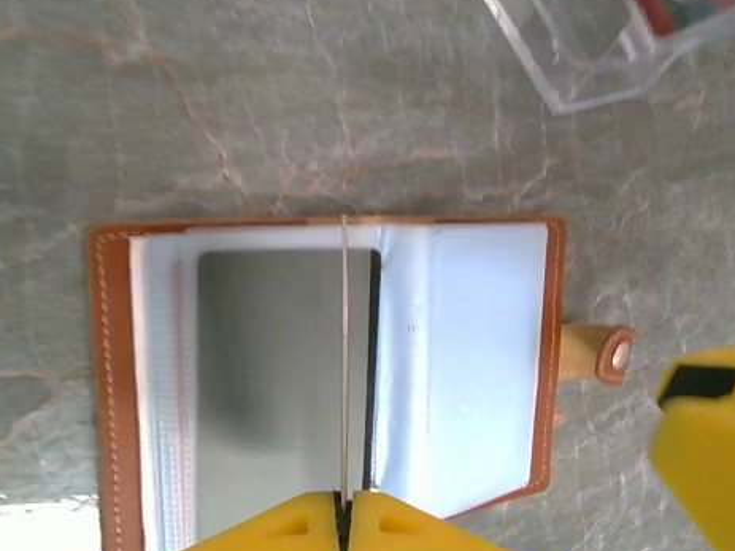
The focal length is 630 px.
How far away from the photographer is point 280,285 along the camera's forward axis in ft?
0.55

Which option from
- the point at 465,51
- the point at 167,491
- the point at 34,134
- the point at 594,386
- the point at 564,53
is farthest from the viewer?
the point at 594,386

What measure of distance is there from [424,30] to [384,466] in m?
0.13

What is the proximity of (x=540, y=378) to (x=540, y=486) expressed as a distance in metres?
0.05

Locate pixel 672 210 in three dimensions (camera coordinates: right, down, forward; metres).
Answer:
(0.125, -0.027, 0.263)

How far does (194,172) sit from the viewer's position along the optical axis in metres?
0.16

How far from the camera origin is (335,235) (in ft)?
0.57

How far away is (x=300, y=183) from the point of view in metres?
0.18

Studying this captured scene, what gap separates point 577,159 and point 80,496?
195mm

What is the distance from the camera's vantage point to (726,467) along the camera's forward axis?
123mm

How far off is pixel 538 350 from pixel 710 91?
0.447 feet

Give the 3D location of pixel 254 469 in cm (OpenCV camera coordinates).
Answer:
(-3.2, 5.4, 17.2)

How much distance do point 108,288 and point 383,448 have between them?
92 mm

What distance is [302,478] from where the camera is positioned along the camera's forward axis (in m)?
0.18

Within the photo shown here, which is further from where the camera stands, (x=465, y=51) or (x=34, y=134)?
(x=465, y=51)

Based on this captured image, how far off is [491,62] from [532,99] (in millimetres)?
21

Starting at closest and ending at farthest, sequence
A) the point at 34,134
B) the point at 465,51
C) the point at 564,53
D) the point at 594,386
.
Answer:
the point at 34,134
the point at 465,51
the point at 564,53
the point at 594,386

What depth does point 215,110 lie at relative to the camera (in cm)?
16.2

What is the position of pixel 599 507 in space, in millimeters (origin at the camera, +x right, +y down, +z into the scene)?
(98, 98, 266)

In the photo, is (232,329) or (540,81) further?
(540,81)

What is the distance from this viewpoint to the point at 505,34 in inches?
8.17

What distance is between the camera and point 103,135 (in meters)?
0.15

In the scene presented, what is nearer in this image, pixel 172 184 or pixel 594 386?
pixel 172 184
